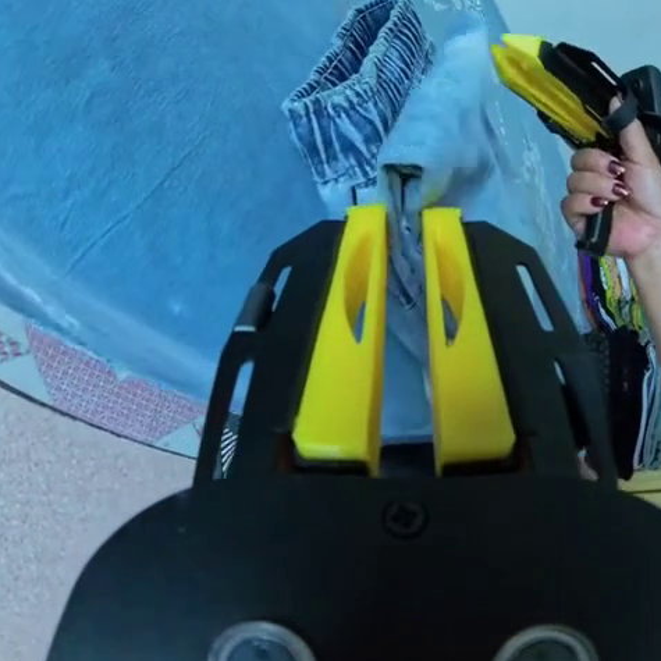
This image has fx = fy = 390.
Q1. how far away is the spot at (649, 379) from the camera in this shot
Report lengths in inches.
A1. I'd say 38.1 inches.

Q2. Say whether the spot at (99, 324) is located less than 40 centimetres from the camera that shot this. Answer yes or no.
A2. yes

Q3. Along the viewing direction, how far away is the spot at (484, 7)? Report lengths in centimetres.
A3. I'd estimate 73.0 centimetres.

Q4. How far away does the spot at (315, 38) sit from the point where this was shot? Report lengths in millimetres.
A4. Its depth is about 280 millimetres.

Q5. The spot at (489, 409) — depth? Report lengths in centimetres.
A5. I'd say 7.1 centimetres.

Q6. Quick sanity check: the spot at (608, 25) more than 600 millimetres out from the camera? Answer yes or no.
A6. yes

